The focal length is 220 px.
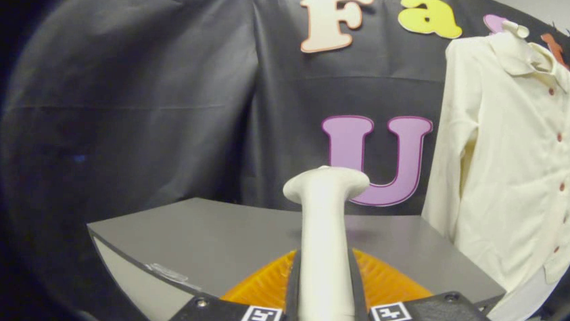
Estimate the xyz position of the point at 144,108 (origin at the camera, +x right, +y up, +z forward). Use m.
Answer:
(-0.347, 0.136, 0.443)

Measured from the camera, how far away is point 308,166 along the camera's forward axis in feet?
2.200

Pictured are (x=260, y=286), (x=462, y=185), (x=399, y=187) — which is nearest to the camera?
(x=260, y=286)

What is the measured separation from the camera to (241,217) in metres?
0.410

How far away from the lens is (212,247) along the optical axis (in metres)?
0.265

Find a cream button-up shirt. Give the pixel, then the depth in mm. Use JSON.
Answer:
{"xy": [515, 169], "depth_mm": 184}

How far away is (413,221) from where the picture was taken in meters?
0.343

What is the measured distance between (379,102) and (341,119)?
128mm

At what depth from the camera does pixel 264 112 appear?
0.656 m

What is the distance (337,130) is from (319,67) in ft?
0.777

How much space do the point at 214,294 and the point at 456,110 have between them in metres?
0.379

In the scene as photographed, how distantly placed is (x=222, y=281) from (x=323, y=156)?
533 millimetres

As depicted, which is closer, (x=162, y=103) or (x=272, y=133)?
(x=162, y=103)

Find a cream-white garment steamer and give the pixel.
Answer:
[325,244]

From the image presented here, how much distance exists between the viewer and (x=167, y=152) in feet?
1.584

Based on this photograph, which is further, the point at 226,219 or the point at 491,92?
the point at 226,219

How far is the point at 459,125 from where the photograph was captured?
0.223m

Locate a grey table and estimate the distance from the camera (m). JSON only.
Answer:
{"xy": [214, 237], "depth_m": 0.301}

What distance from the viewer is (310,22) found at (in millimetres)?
625

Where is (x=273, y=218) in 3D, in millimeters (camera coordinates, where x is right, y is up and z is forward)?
(-25, -126, 412)
